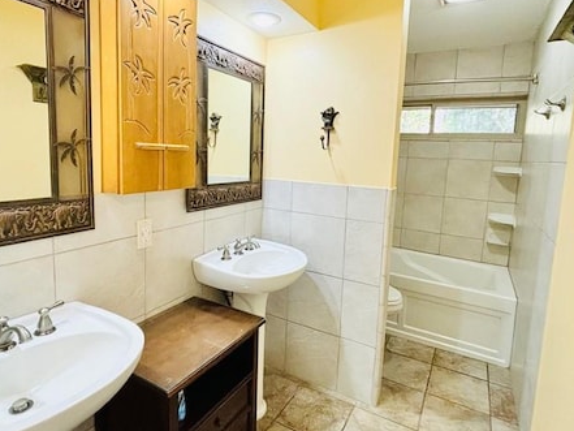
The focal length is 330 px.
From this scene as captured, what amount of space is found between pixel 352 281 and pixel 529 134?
5.90ft

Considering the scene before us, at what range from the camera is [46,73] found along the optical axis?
1031 millimetres

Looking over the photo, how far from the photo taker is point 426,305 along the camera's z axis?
8.75 feet

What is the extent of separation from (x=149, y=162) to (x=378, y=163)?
3.79 feet

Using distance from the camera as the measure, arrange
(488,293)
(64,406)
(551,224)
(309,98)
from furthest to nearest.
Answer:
(488,293), (309,98), (551,224), (64,406)

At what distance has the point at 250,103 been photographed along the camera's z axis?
1.97 m

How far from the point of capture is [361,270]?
6.24ft

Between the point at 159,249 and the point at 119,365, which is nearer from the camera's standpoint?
the point at 119,365

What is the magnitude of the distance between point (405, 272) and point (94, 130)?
9.27 ft

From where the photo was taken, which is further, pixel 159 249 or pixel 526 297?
pixel 526 297

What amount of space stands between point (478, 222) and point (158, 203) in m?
2.80

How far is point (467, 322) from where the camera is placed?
8.31 feet

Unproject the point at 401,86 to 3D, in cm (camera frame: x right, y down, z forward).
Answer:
(60, -69, 169)

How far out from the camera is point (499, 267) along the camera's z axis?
9.73ft

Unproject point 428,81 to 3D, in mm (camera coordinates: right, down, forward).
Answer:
(1325, -1267, 2990)

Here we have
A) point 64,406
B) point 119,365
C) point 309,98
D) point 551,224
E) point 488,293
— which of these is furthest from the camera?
point 488,293

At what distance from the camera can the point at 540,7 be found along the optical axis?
1997mm

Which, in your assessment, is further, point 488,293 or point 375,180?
point 488,293

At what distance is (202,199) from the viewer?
171 centimetres

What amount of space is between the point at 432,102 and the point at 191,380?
3.05 metres

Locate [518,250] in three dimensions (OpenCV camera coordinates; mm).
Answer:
(1721, 249, 2484)

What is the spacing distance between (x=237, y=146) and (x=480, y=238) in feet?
7.94

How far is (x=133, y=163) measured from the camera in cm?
122
